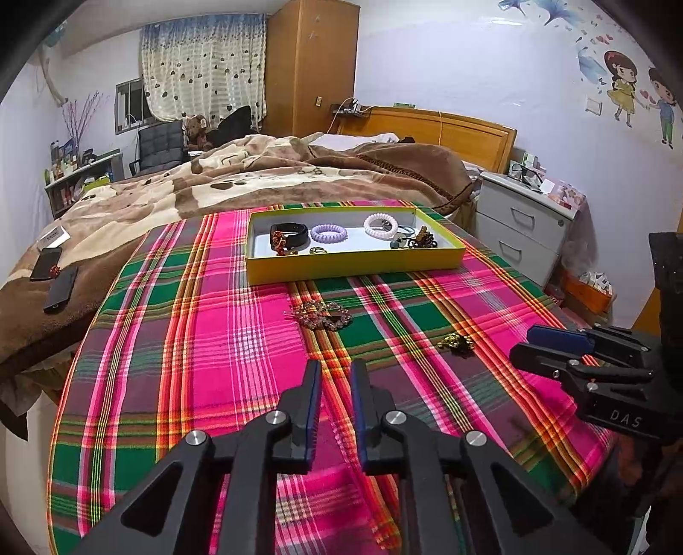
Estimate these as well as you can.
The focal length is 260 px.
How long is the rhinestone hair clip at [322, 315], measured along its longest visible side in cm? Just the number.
6.1
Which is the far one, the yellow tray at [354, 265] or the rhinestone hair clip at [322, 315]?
yellow tray
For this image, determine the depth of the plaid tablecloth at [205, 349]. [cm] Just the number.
20.3
